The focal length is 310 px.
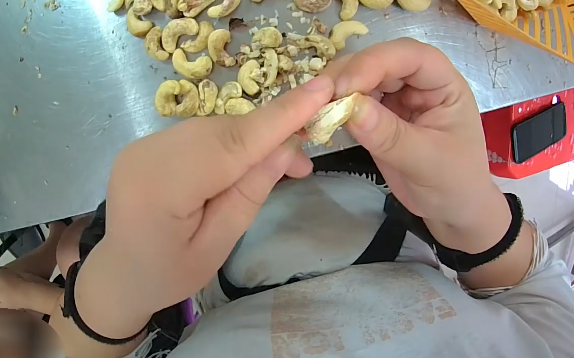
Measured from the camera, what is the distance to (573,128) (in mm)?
466

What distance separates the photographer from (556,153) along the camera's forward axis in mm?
485

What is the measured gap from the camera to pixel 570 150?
49.2 cm

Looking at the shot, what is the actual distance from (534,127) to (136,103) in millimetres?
607

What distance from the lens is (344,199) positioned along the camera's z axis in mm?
312

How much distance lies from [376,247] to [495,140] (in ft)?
1.333

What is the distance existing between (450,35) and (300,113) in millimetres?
170

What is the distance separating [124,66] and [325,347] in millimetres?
225

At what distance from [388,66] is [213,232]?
0.091 meters

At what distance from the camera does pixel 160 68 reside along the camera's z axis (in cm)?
19.6

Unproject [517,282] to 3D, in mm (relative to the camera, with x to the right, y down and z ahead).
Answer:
(200, 96, 209)

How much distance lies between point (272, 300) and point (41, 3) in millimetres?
299

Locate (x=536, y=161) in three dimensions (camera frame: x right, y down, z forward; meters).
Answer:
(0.504, -0.021, 0.484)

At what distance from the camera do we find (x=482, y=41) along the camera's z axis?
0.643 feet

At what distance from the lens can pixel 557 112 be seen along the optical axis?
435 millimetres

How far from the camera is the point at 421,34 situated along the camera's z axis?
193 mm

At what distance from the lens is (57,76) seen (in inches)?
7.48

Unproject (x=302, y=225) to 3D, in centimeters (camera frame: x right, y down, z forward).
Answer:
(1.4, 4.3, 28.5)
